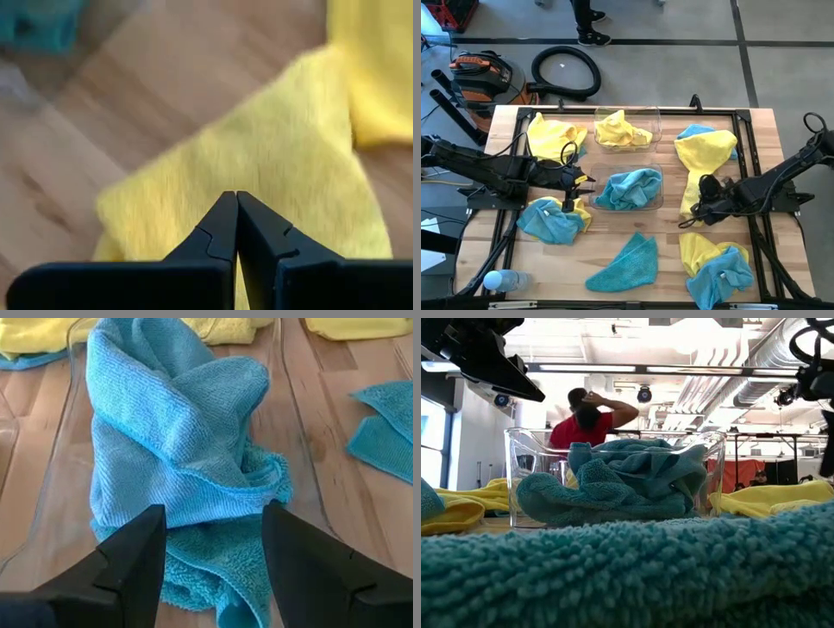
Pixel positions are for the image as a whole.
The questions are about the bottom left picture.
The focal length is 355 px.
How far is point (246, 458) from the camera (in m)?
0.242
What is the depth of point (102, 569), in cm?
6.6
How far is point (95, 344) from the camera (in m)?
0.244
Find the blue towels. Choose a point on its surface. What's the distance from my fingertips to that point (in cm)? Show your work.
Where the fingertips would meet: pixel (218, 524), depth ≈ 11.0 cm
Blue towels: pixel (173, 426), depth ≈ 21.8 cm
Forward = object depth − fingertip depth = 21.8 − 11.0 = 10.8 cm
Right of the fingertips ≈ -1.8 cm
Down from the fingertips ≈ -4.1 cm
Distance = √(forward² + right² + down²) = √(10.8² + (-1.8)² + (-4.1)²) = 11.7 cm
